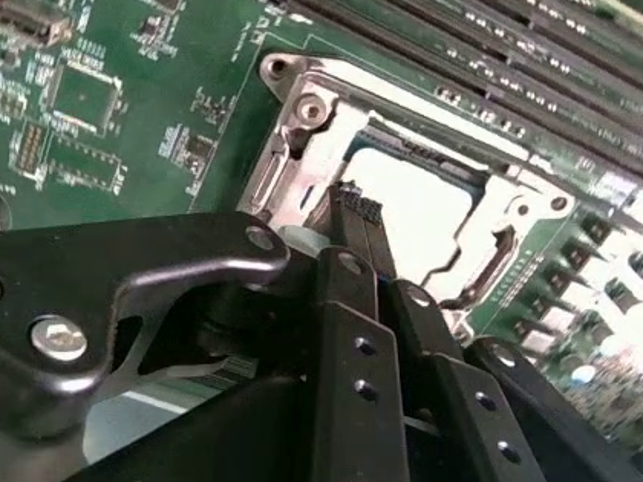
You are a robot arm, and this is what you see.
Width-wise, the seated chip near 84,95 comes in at 2 cm.
